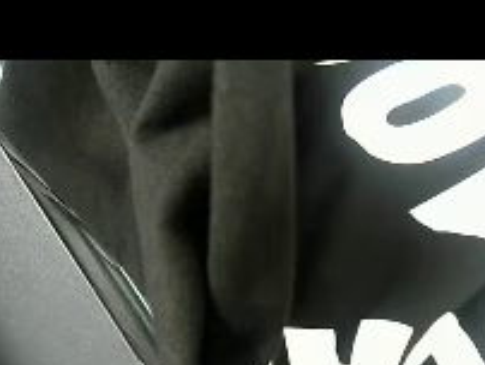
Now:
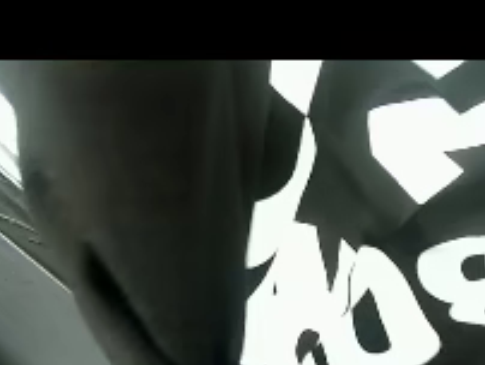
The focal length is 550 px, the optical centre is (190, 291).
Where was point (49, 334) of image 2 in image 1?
[28, 293]
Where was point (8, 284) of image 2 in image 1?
[10, 235]
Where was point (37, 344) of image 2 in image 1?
[13, 302]
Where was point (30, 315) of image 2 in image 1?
[18, 270]
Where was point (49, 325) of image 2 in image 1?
[32, 283]
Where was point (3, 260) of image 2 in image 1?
[15, 211]
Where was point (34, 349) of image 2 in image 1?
[9, 307]
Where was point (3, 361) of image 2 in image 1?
out of view
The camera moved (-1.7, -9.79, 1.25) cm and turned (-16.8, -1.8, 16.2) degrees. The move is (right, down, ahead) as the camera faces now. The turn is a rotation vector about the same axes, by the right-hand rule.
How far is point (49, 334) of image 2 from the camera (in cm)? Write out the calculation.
Match in image 1: (28, 293)
Lens distortion: small
Without the rotation = (28, 293) rotated by (16.8, 1.8, -16.2) degrees = (26, 175)
Shift in y = 175 - 334 = -159 px
Pixels from centre = 175 - 291 = -116 px
Depth = (focal length * move down - pixels from centre * move ahead) / shift = (550 * (-9.79) - (-116) * 1.25) / (-159) = (-5384.5 - (-145)) / (-159) = -5239.5 / (-159) = 33.0 cm
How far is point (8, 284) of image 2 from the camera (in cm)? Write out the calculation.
Match in image 1: (10, 235)
Lens distortion: small
Without the rotation = (10, 235) rotated by (16.8, 1.8, -16.2) degrees = (-14, 121)
Shift in y = 121 - 284 = -163 px
Pixels from centre = 121 - 291 = -170 px
Depth = (focal length * move down - pixels from centre * move ahead) / shift = (550 * (-9.79) - (-170) * 1.25) / (-163) = (-5384.5 - (-212.5)) / (-163) = -5172 / (-163) = 31.7 cm
